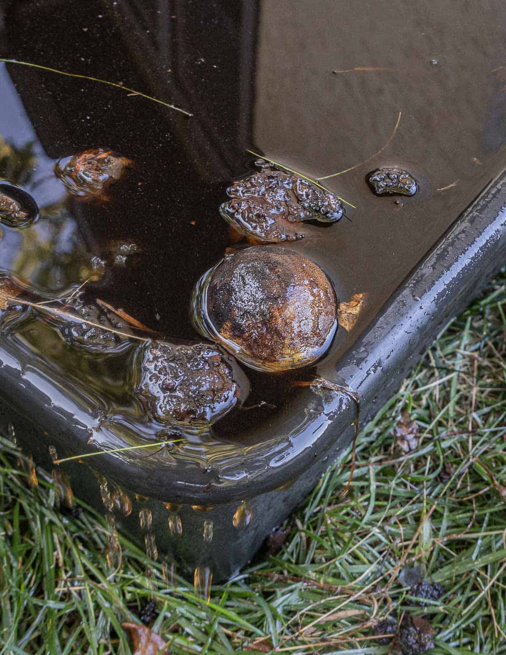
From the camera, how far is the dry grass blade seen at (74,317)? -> 28.1 centimeters
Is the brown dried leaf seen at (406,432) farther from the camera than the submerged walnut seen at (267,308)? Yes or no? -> yes
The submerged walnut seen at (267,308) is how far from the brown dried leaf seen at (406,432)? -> 11.0 centimeters
